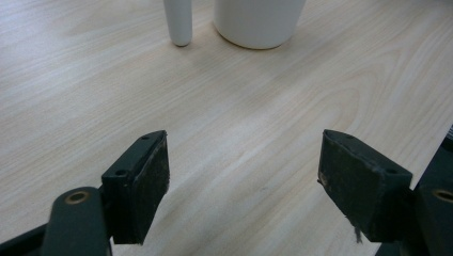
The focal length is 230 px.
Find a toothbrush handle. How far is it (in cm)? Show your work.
Location: (180, 34)
Edge pixels: (168, 22), (191, 22)
Apparent span = 191 − 168 = 23 px
Actual span ≈ 1.7 cm
Distance from the camera = focal length × actual span ÷ apparent span = 230 × 1.7 ÷ 23 = 17.0 cm
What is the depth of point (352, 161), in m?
0.074
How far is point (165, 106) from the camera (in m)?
0.152
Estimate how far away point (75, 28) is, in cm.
18.5
